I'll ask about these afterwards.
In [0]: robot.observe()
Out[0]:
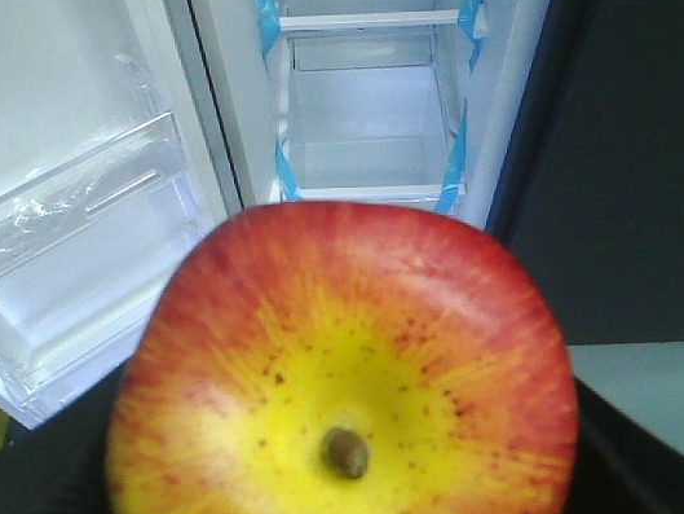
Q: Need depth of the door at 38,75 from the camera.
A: Approx. 547 millimeters.
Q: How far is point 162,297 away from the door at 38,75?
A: Approx. 535 millimeters.
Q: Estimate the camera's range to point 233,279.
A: Approx. 90 millimeters.
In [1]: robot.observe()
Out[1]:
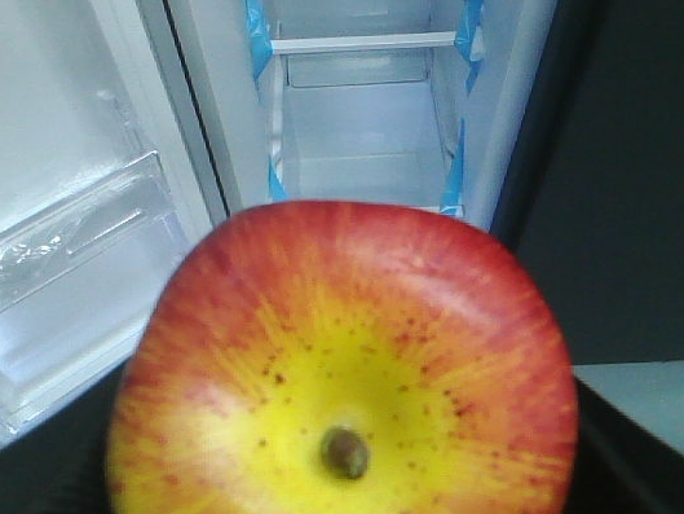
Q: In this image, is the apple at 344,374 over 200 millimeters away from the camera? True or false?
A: False.
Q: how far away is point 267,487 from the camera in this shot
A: Approx. 80 millimeters.
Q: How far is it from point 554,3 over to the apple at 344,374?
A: Approx. 641 millimeters.
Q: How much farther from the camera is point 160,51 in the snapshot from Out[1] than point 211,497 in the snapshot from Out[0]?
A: 480 millimeters.
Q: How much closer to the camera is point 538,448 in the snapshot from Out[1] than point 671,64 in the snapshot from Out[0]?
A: 572 millimeters.
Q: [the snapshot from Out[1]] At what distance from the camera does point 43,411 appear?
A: Approx. 764 millimeters.
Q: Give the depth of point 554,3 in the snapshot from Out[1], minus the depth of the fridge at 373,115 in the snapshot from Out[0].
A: -672 millimeters.
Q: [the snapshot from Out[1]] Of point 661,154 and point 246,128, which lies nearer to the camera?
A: Point 661,154.
